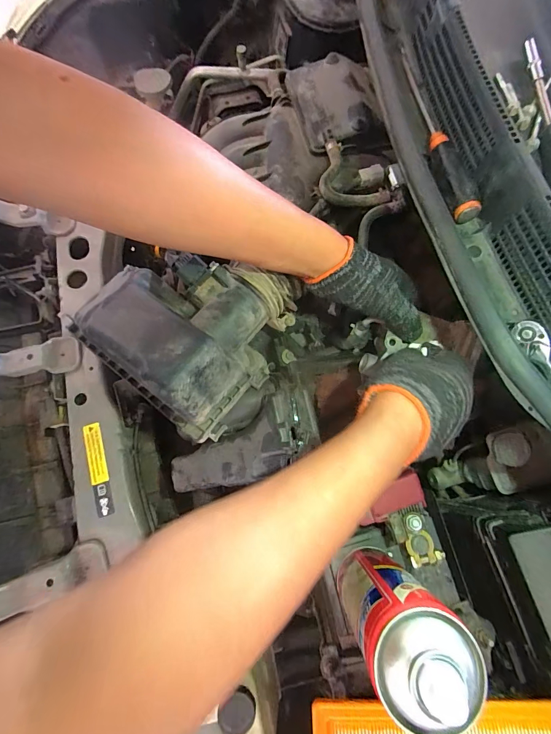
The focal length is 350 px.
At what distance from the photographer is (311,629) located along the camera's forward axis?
0.559m

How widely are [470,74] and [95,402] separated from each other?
21.52 inches

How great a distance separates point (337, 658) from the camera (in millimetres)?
349

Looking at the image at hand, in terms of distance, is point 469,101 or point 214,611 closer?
point 214,611

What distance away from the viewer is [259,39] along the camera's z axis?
671mm

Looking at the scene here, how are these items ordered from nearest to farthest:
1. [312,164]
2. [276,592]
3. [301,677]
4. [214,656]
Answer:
[214,656] < [276,592] < [312,164] < [301,677]

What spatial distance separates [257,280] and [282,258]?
4.7 cm

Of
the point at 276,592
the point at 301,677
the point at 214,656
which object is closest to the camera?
the point at 214,656

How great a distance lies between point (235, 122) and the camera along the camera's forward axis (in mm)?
505

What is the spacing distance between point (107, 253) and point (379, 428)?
47.7 centimetres

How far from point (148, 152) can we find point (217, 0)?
674mm

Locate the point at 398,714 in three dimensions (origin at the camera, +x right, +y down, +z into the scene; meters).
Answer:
(0.069, 0.193, 0.197)

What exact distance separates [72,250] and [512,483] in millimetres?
652

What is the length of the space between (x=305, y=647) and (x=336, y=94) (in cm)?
81.0

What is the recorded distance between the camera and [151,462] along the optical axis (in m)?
0.505

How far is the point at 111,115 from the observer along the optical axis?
8.66 inches

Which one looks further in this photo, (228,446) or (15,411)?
(15,411)

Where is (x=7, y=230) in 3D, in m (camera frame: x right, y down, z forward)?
(-0.448, -0.228, 0.588)

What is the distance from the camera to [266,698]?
41.5cm

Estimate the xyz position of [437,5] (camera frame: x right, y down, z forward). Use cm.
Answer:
(17.6, -39.0, 36.3)

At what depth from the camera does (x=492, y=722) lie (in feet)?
0.952

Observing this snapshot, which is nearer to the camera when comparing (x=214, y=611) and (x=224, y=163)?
(x=214, y=611)

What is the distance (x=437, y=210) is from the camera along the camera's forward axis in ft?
1.028
